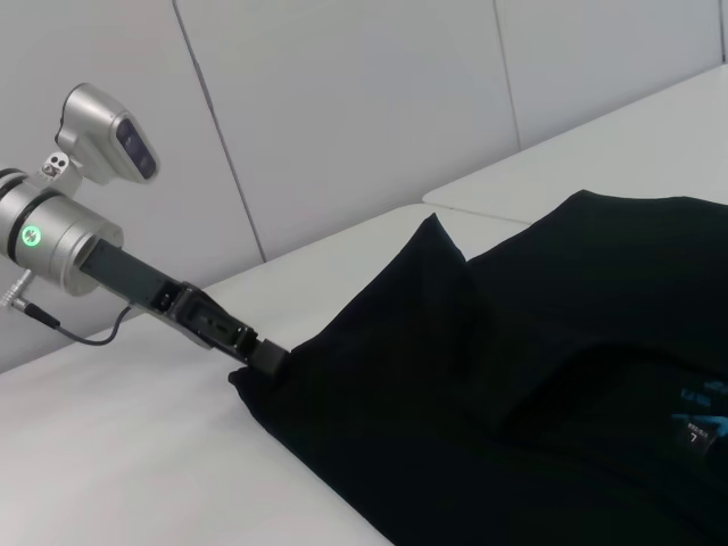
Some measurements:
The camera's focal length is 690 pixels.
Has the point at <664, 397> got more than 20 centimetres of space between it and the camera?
yes
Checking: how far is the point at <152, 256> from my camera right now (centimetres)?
76.1 centimetres
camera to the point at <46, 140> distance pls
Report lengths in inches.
27.0 inches
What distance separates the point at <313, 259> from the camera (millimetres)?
764 millimetres
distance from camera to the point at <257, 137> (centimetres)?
78.4 centimetres
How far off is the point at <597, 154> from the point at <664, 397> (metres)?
0.523 metres
